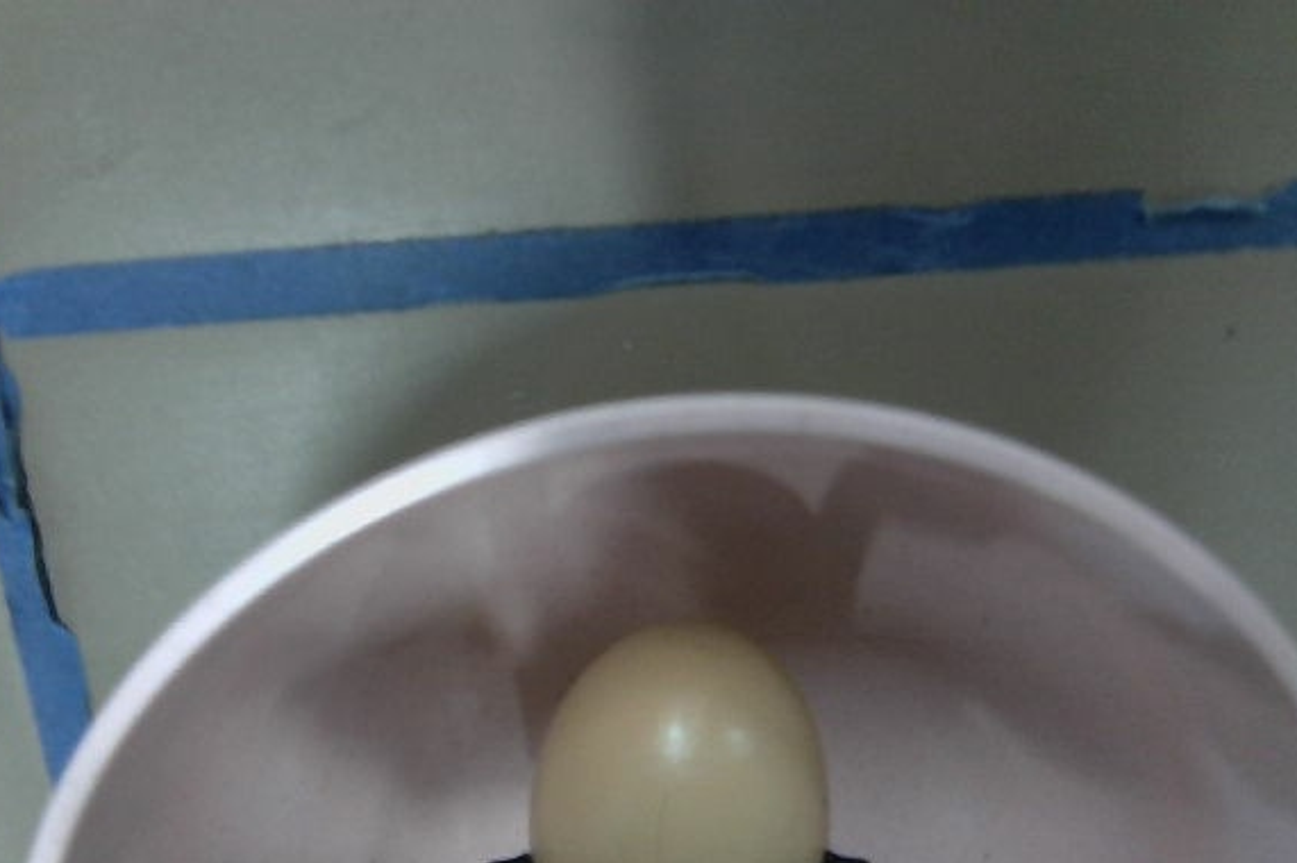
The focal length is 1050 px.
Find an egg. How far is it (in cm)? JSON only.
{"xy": [680, 793], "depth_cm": 13.4}
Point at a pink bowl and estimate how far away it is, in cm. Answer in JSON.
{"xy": [1064, 709], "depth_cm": 14.6}
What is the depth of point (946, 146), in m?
0.153
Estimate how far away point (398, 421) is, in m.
0.162
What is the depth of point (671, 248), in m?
0.156
